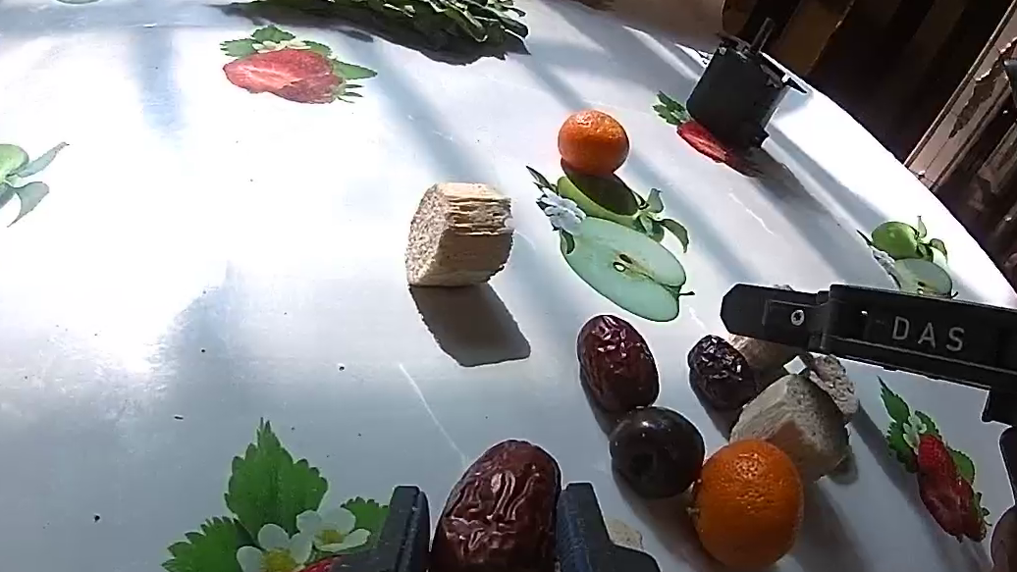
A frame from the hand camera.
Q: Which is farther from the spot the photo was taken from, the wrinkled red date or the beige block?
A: Of the pair the wrinkled red date and the beige block, the one farther out is the beige block.
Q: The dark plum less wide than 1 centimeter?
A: Nope.
